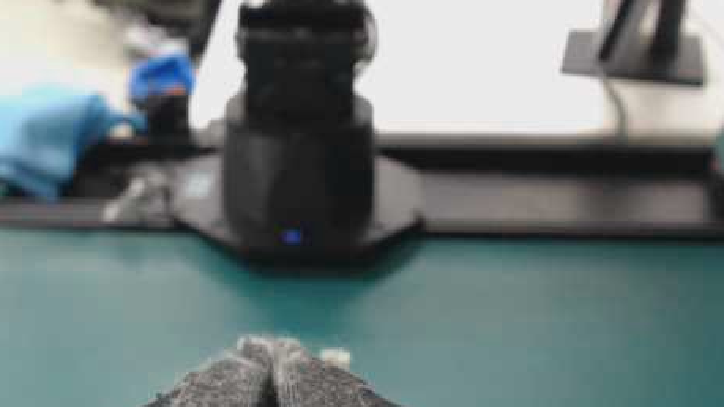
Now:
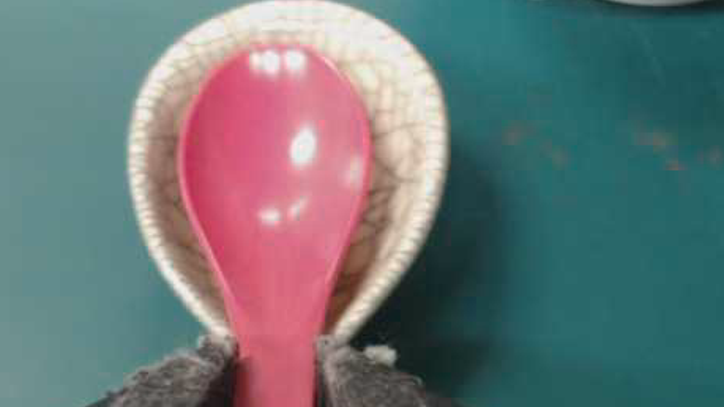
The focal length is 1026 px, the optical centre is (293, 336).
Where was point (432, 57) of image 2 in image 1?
out of view
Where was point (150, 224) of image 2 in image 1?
out of view
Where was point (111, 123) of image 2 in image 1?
out of view
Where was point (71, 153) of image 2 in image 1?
out of view
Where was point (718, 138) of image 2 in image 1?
out of view
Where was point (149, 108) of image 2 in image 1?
out of view
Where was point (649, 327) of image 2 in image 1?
out of view
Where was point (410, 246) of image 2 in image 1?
out of view
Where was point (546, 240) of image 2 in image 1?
out of view
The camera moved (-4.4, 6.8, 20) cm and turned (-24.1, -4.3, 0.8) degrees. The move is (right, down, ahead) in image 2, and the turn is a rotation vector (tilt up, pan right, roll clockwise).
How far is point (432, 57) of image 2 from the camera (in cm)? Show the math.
Same point in image 1: out of view, so can't triangulate
Depth ≈ 25.0 cm
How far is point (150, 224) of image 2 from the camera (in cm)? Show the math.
Same point in image 1: out of view, so can't triangulate
Depth ≈ 18.9 cm
